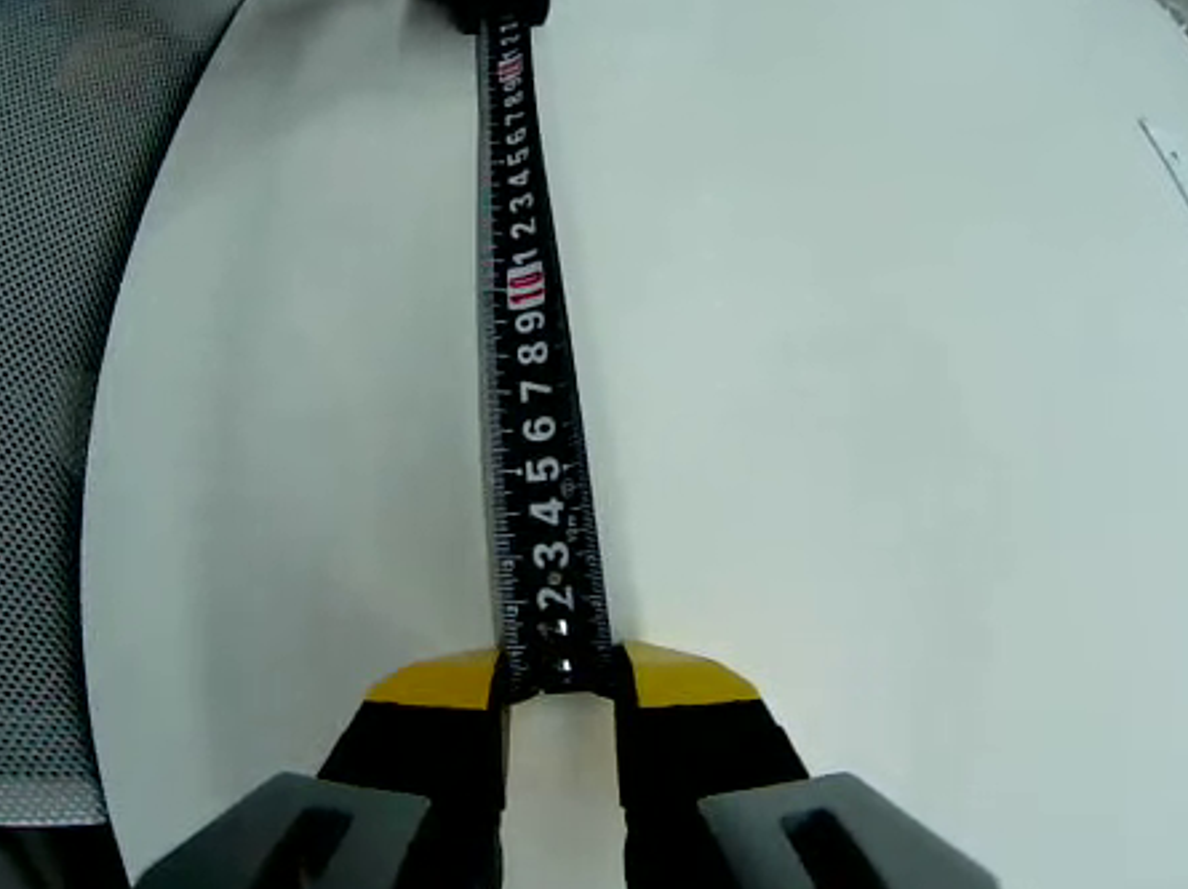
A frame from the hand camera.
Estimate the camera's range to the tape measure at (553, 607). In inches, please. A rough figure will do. 5 inches.
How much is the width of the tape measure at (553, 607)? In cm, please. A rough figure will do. 2 centimeters.
